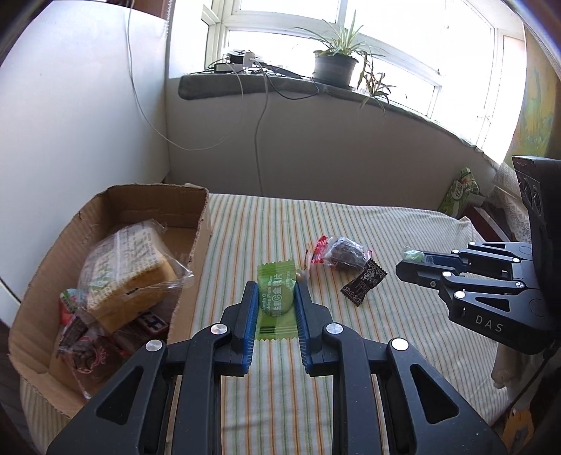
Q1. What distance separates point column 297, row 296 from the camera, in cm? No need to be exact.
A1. 10 centimetres

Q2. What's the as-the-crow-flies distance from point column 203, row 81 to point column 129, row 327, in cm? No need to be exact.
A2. 61 centimetres

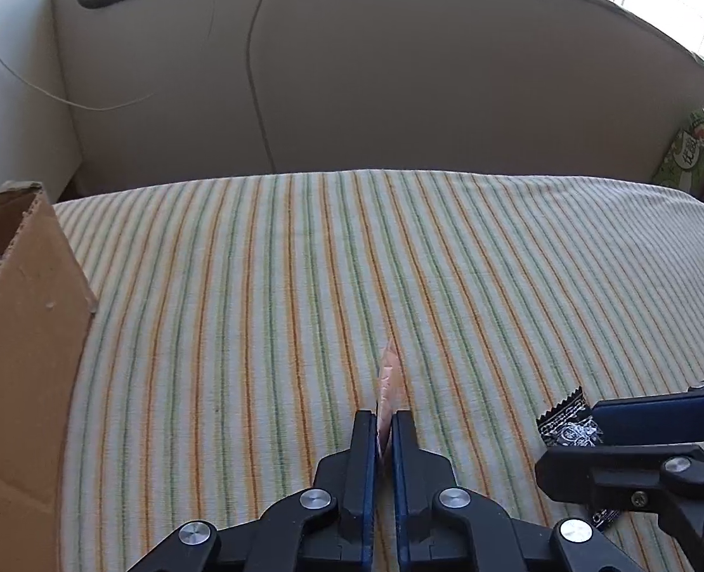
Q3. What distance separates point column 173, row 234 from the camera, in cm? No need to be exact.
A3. 18 centimetres

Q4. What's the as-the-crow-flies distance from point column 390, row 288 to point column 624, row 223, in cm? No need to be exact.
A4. 19 centimetres

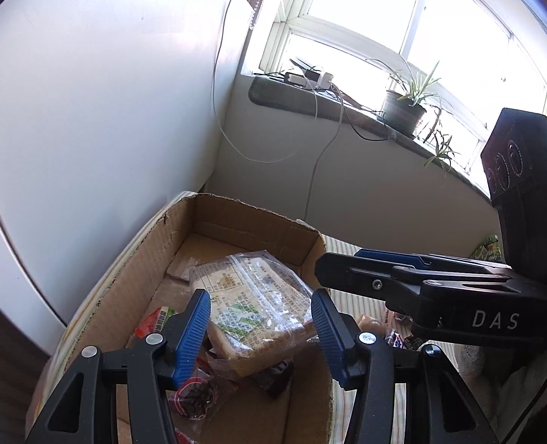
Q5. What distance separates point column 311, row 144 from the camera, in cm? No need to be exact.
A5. 62 centimetres

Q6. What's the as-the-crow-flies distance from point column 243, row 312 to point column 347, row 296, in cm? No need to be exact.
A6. 18 centimetres

